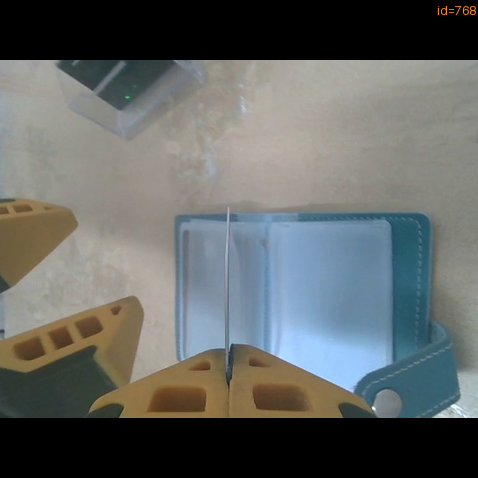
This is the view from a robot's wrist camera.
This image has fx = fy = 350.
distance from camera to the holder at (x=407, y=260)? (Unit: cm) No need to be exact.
14 cm
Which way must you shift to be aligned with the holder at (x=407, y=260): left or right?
right
